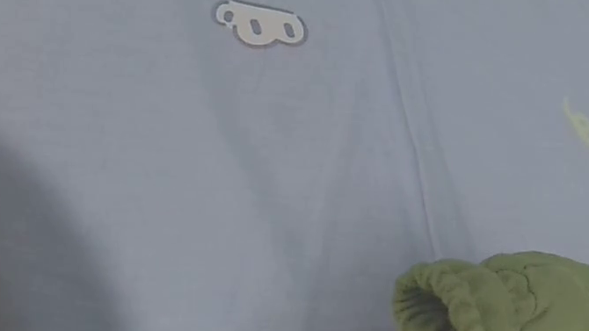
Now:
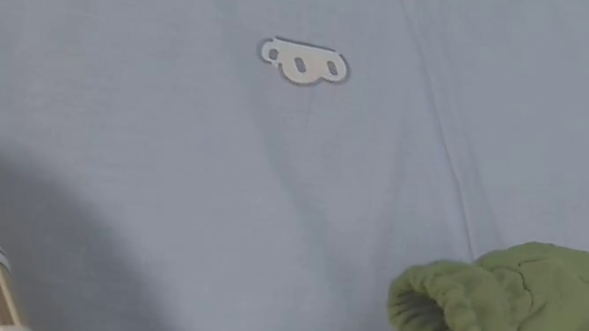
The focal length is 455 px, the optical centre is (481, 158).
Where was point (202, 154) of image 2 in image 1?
[150, 116]
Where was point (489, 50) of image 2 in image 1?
[456, 16]
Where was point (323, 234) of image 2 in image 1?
[272, 197]
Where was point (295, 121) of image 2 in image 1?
[248, 83]
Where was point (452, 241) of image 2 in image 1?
[407, 206]
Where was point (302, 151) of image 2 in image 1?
[253, 113]
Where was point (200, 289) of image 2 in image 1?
[143, 252]
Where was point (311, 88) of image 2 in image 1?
[266, 50]
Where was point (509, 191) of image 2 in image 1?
[470, 157]
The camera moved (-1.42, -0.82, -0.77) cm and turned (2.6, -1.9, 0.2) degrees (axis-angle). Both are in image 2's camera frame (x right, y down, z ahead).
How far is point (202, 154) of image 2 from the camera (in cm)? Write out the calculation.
Same point in image 1: (150, 116)
Lens distortion: too large to triangulate
Depth ≈ 18.8 cm
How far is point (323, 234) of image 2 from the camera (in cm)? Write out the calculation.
Same point in image 1: (272, 197)
Lens distortion: too large to triangulate
Depth ≈ 19.9 cm
